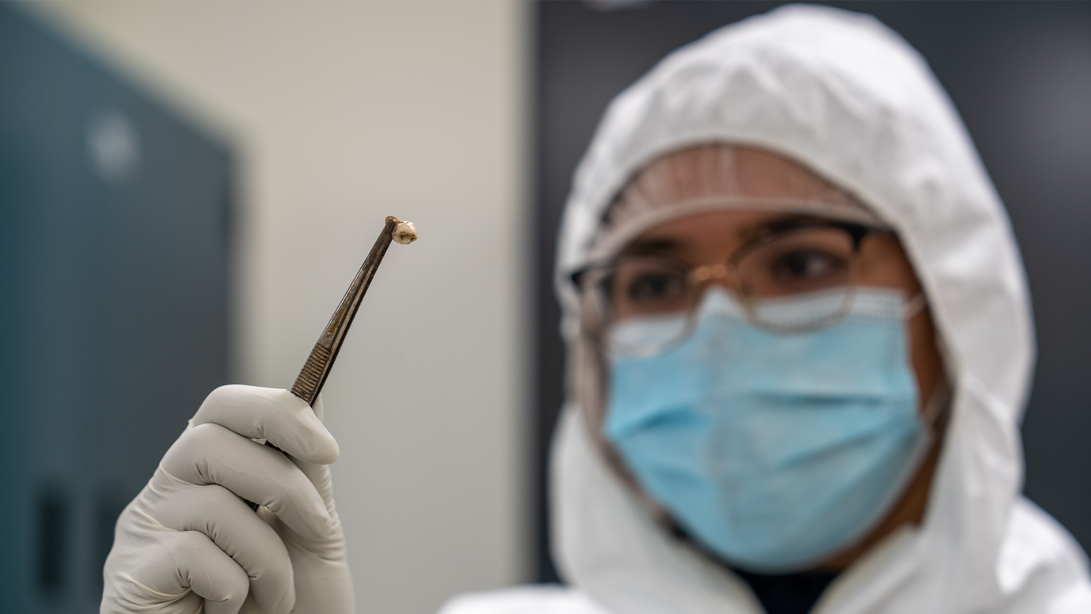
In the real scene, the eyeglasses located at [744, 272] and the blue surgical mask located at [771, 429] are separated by 7.1 centimeters, point to point.
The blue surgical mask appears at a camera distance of 38.4 centimeters.
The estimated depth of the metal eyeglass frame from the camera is 39.6 centimeters.
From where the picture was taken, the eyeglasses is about 39.9 centimeters away.
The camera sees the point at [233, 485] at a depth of 24.4 centimeters.
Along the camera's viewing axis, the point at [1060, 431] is 52.1 centimeters out.
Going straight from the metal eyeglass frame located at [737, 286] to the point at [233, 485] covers 23.8 centimeters.
